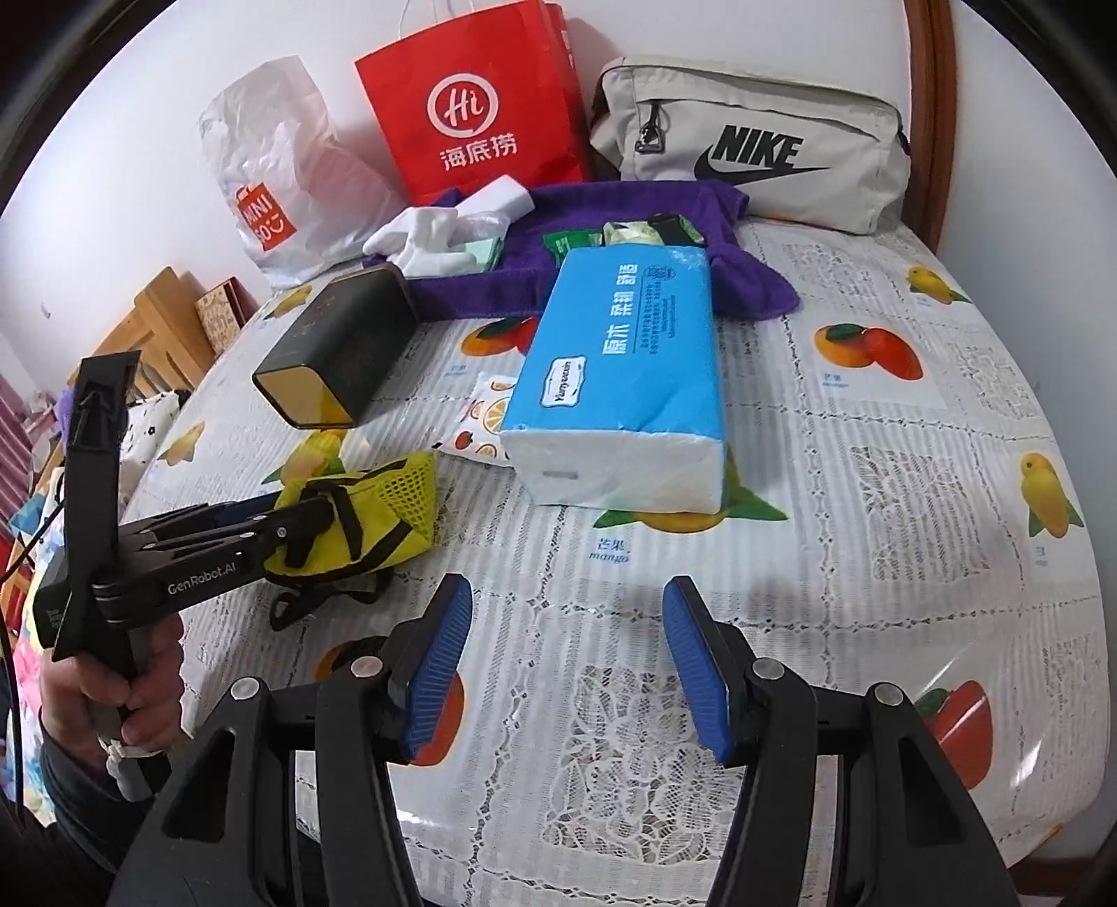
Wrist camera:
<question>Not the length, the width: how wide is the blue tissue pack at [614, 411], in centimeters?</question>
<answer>The blue tissue pack at [614, 411] is approximately 8.2 centimeters in width.</answer>
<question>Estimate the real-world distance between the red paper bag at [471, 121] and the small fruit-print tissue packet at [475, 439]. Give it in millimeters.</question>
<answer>The 3D distance between the red paper bag at [471, 121] and the small fruit-print tissue packet at [475, 439] comes to 400 millimeters.</answer>
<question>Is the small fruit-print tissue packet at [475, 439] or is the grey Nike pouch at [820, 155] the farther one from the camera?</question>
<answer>Given the small fruit-print tissue packet at [475, 439] and the grey Nike pouch at [820, 155], the farther one from the lens is the grey Nike pouch.</answer>
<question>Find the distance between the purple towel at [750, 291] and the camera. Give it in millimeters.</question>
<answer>In camera coordinates, the purple towel at [750, 291] has a depth of 247 millimeters.</answer>
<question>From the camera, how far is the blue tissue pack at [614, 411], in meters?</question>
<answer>Looking through the camera, the blue tissue pack at [614, 411] is about 0.157 meters away.</answer>
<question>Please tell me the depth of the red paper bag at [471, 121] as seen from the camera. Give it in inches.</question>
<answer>The depth of the red paper bag at [471, 121] is 13.9 inches.</answer>
